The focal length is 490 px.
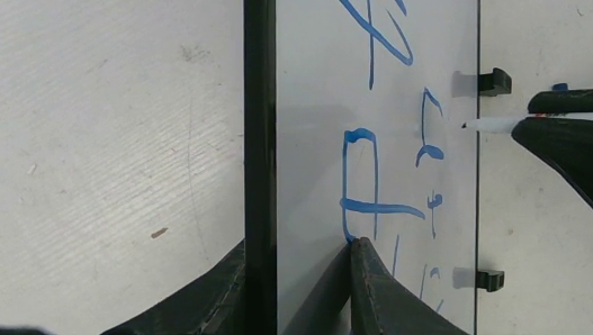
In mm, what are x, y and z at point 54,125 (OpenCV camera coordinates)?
(-164, -28, 342)

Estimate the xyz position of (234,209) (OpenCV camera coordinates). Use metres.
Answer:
(-0.044, 0.031, 0.357)

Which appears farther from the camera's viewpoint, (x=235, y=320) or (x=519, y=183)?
(x=519, y=183)

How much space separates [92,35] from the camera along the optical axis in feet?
1.14

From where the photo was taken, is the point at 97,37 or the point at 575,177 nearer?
the point at 575,177

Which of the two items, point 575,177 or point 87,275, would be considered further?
point 87,275

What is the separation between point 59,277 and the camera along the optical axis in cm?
34.1

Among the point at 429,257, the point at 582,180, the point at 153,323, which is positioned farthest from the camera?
the point at 429,257

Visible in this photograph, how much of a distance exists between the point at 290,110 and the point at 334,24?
0.114 ft

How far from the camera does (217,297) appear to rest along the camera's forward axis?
3.69 inches

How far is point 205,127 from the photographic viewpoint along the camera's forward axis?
0.35 metres

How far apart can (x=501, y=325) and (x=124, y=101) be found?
33.8cm

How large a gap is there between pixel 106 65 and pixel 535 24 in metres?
0.33

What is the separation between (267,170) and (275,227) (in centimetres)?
1.2

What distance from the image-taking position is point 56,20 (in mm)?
343

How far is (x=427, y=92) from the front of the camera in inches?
8.94

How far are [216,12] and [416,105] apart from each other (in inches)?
7.91

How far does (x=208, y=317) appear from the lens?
0.08m

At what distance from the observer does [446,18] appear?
0.868 feet

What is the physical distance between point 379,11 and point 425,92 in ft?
0.23

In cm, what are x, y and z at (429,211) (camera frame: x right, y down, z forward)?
(6.4, 2.2, 23.1)

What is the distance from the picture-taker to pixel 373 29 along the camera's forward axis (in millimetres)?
157

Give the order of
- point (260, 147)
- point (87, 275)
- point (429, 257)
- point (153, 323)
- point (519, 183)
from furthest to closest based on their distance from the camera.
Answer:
point (519, 183)
point (87, 275)
point (429, 257)
point (260, 147)
point (153, 323)
